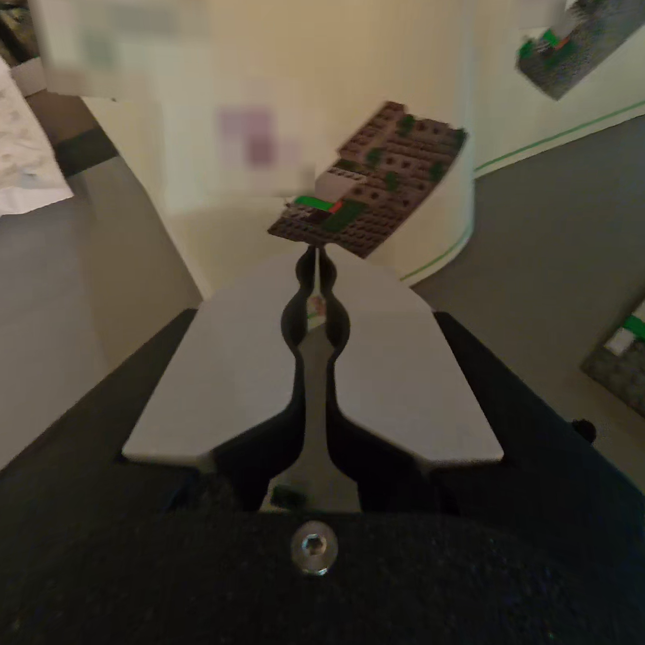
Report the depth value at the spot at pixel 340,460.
7.9 cm
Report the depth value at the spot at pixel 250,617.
4.8 cm
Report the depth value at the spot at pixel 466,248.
24.1 cm
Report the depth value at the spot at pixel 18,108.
30.4 cm
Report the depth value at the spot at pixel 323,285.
12.0 cm
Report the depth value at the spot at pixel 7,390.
24.3 cm
